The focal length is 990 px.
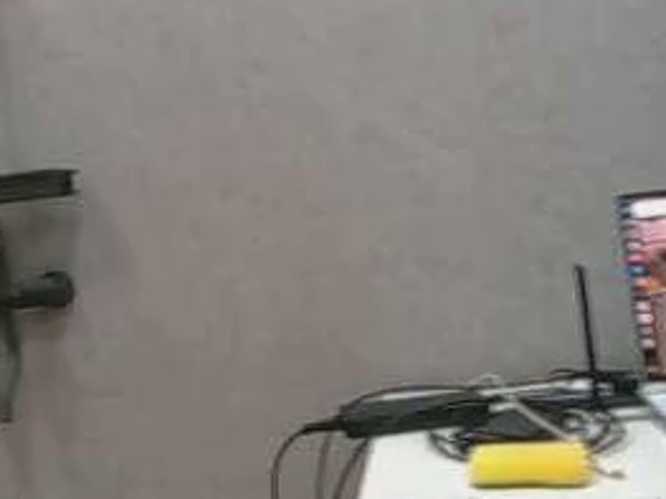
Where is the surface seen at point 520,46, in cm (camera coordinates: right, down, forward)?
(25.0, -27.5, 141.5)

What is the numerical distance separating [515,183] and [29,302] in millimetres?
733

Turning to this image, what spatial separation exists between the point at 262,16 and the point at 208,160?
22.1 centimetres

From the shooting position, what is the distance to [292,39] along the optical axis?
4.740 feet

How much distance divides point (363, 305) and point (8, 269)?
0.56 m

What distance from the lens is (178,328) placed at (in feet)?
4.92

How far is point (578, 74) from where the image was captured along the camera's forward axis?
4.629 feet

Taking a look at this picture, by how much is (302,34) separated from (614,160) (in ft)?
1.52

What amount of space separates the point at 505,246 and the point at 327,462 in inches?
16.07

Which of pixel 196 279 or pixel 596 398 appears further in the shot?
pixel 196 279

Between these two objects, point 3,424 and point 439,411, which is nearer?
point 439,411

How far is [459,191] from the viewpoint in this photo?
144.1 centimetres

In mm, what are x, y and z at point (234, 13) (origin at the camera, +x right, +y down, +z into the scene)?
(-146, -340, 1449)

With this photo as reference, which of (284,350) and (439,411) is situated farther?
(284,350)

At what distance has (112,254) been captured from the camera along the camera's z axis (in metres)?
1.50

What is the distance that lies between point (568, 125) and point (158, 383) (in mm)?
702

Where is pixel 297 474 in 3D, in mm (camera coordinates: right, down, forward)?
(-55, 342, 1497)

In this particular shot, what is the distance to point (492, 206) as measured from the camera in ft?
4.72

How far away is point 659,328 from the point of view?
1.21 m

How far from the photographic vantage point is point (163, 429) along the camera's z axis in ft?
4.97

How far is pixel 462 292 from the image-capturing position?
1.45 metres
